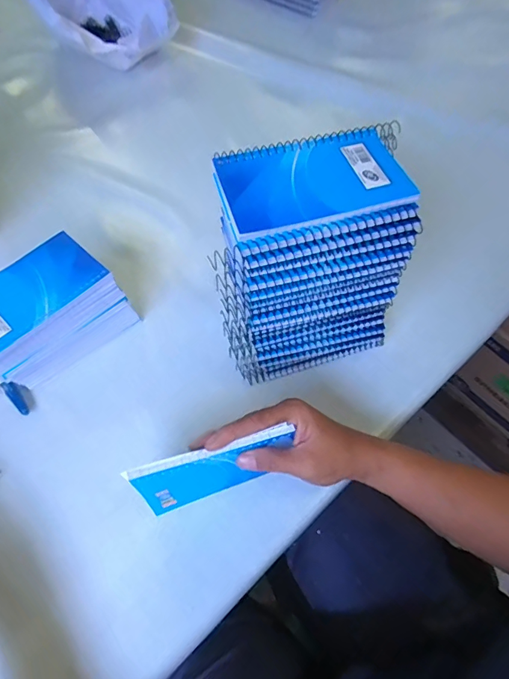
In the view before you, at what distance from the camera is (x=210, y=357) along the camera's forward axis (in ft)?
1.466

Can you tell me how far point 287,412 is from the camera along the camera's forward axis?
0.337 m

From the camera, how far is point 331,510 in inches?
20.32

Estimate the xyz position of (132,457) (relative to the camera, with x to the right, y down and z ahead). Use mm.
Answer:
(-115, 111, 406)

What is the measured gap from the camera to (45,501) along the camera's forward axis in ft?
1.264

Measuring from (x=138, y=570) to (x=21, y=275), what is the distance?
285 millimetres

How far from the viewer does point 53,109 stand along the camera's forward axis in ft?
2.223

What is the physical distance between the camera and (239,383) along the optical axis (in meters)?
0.434

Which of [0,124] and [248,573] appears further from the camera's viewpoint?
[0,124]

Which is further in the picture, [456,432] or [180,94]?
[456,432]

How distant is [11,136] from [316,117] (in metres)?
0.467

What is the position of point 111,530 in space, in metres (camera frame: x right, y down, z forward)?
(-0.125, 0.166, 0.373)

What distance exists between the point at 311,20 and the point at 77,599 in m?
0.982

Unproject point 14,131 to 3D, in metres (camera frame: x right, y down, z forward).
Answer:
(-0.366, -0.317, 0.653)

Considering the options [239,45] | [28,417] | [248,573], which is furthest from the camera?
[239,45]

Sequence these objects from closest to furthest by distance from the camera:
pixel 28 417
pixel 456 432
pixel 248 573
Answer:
pixel 248 573 < pixel 28 417 < pixel 456 432

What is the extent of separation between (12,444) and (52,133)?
47.6 cm

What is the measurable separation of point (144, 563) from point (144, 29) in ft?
2.524

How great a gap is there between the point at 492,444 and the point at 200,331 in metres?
0.971

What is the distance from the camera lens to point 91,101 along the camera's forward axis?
687mm

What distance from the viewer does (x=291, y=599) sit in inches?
19.32

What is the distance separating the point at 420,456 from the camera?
0.360 meters

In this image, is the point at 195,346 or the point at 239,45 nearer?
the point at 195,346
